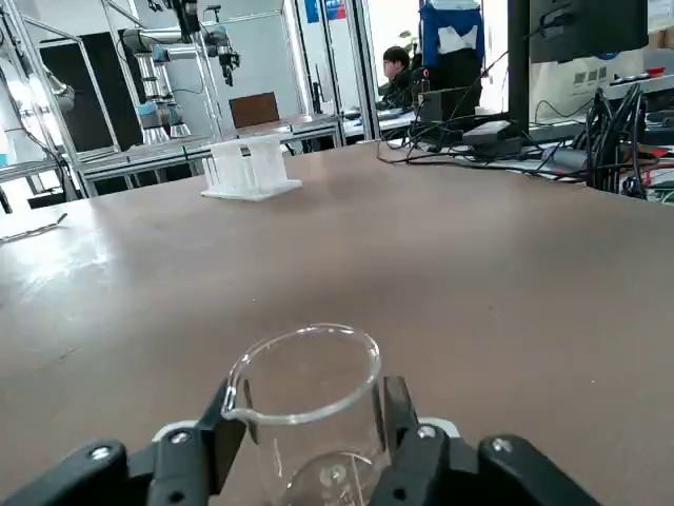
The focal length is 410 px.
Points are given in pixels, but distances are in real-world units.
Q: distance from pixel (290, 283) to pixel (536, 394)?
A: Straight line: 21.2 cm.
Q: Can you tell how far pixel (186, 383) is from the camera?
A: The camera is 23.2 cm from pixel (186, 383).
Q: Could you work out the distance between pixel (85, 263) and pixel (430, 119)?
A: It's about 83.8 cm.
